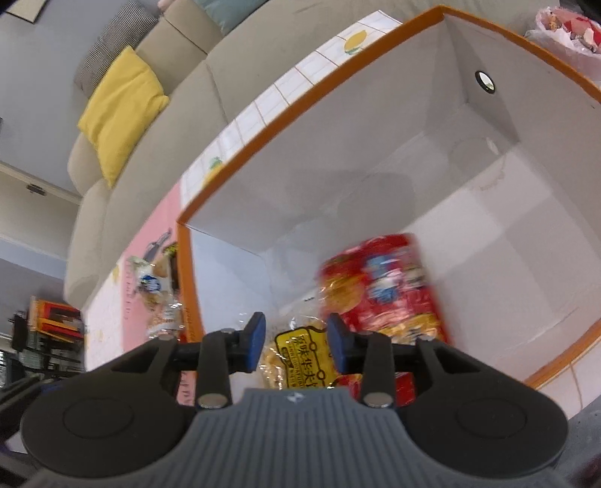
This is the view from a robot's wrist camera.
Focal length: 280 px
Question: What is the Euclidean distance between the yellow label located at x=300, y=356 and the red snack packet located at x=379, y=285? I need it in millimeters.
Answer: 77 mm

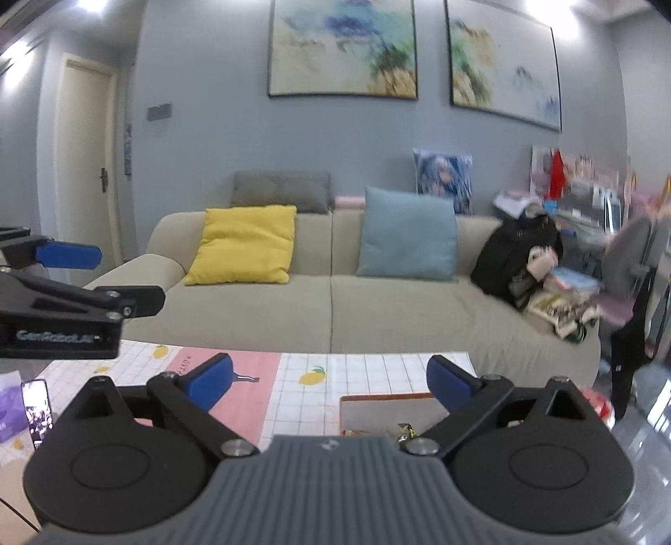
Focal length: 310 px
Question: What is the Euclidean distance between the box located at x=386, y=405 and the table located at x=369, y=369? I need it in millimeters.
Answer: 267 mm

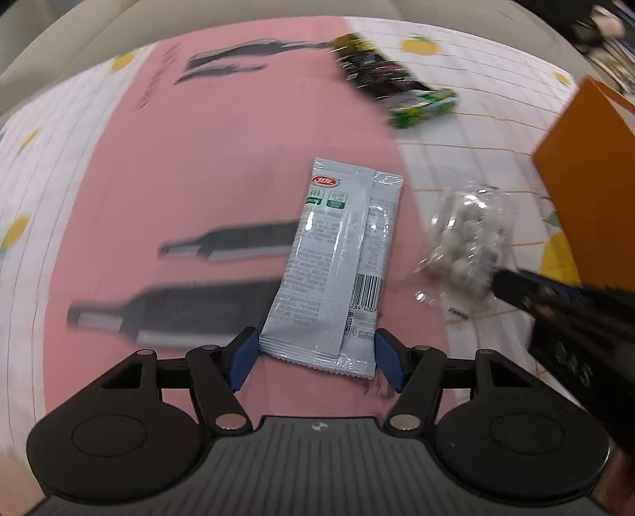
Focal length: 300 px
Question: What is the Euclidean distance between the desk located at x=199, y=159 and the grey sachet located at x=337, y=262? I need it in millimeters.
Answer: 136 mm

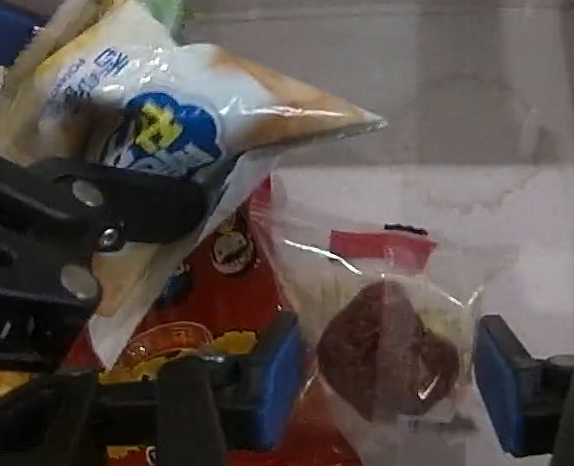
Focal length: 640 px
Question: What is the Euclidean distance between the spot at pixel x=70, y=85 and the wrapped pastry located at x=389, y=355? I need it in millimeters.
Answer: 98 mm

